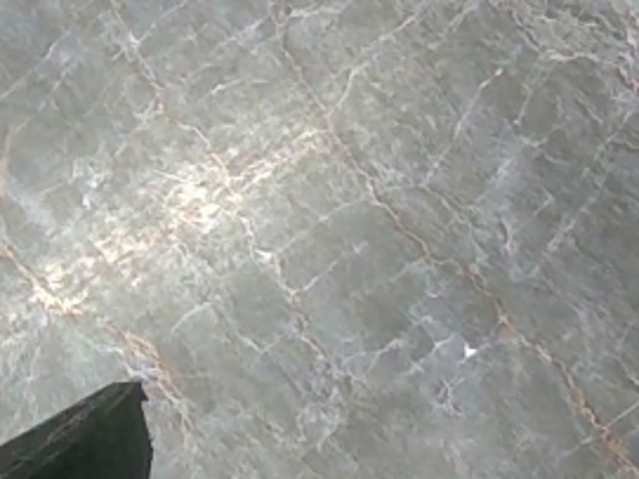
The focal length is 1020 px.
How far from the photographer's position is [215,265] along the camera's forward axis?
0.26 metres

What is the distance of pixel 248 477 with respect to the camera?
0.25 metres

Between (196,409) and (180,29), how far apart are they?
0.10 meters

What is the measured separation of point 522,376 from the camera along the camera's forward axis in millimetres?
241

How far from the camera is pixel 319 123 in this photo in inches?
10.30

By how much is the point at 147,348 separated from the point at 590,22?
0.14m

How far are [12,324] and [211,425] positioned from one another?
59 millimetres

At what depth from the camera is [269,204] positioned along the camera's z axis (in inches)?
10.30

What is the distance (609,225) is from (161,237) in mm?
113

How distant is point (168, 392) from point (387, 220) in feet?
0.23

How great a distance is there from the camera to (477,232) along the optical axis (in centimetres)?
24.8

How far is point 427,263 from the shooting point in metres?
0.25

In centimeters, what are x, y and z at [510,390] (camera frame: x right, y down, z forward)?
(4.7, 3.6, 24.1)

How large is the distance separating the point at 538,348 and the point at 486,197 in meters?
0.04

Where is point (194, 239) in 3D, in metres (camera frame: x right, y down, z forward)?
(-0.030, 0.000, 0.265)

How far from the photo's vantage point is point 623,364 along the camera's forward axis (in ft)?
0.77

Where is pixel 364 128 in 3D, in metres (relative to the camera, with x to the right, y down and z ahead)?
(0.012, -0.028, 0.259)

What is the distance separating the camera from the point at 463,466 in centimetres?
24.1
